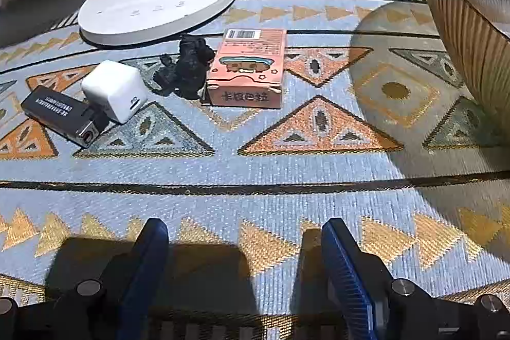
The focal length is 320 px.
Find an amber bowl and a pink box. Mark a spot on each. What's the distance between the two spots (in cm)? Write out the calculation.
Amber bowl: pixel (496, 108), depth ≈ 10.5 cm
Pink box: pixel (249, 75), depth ≈ 16.6 cm
Offset across the image ≈ 10.9 cm
Depth offset = 16.6 - 10.5 = 6.1 cm
Total distance = √(offset across the image² + depth offset²) = √(10.9² + 6.1²) = 12.5 cm
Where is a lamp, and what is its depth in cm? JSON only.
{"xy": [159, 3], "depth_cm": 24.1}
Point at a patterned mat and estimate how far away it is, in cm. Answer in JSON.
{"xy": [239, 149], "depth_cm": 16.2}
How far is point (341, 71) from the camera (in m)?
0.191
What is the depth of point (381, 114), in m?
0.166
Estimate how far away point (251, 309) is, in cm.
11.2
